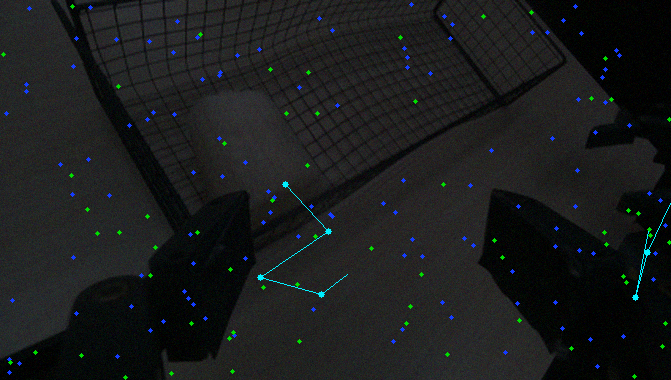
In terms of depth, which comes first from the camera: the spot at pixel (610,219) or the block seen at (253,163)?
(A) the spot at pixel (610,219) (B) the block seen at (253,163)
B
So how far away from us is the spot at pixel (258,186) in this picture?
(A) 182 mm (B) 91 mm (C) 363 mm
A
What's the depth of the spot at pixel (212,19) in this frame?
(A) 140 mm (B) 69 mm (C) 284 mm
C
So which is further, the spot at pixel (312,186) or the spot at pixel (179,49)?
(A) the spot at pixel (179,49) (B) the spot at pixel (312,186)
A
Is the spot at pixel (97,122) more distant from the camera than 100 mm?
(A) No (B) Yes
B
